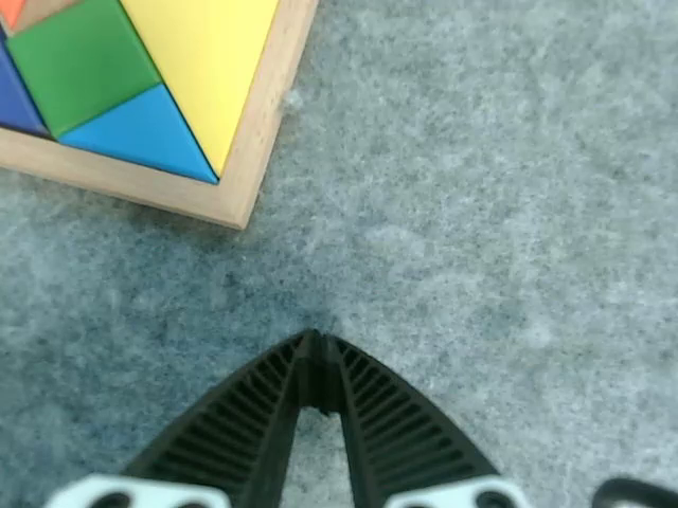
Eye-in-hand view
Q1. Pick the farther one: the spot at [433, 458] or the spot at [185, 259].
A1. spot at [185, 259]

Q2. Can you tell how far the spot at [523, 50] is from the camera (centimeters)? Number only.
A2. 14.8

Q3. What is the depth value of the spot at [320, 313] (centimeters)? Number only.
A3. 13.3

